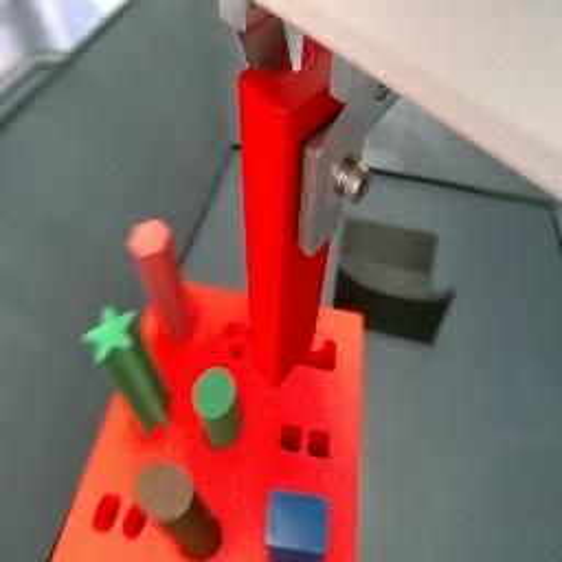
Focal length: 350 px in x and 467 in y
What depth would a depth sensor at the camera report for pixel [345, 172] (centimeters)? No need to be exact. -> 12
What's the distance to the short green peg near [216, 405] from the camera position (centimeters)? No need to be exact. -> 26
Say which is nearer to the lens: pixel [110, 20] or pixel [306, 391]. -> pixel [306, 391]
